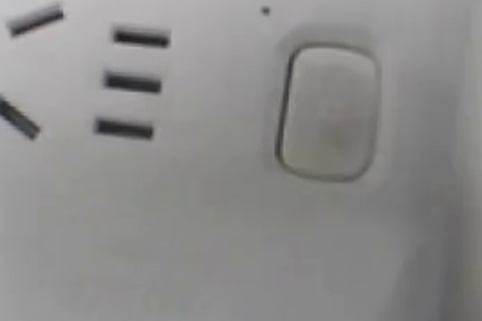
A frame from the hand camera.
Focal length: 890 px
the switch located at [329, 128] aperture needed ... 1 cm
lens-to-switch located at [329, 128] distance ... 11 cm
